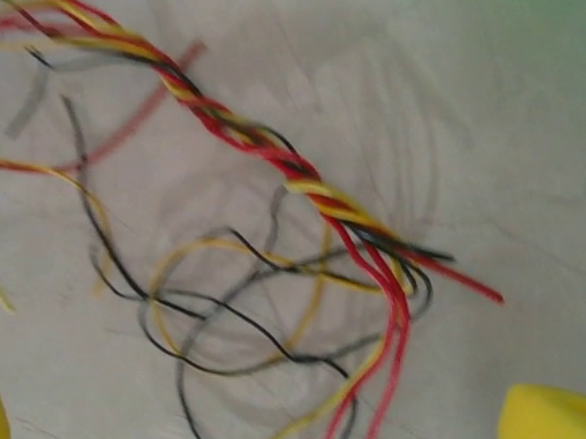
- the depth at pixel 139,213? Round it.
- 10 in
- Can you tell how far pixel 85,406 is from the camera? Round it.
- 10 in
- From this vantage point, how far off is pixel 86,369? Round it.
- 10 in
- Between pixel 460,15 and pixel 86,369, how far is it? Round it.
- 9 in
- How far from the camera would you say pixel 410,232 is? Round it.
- 8 in
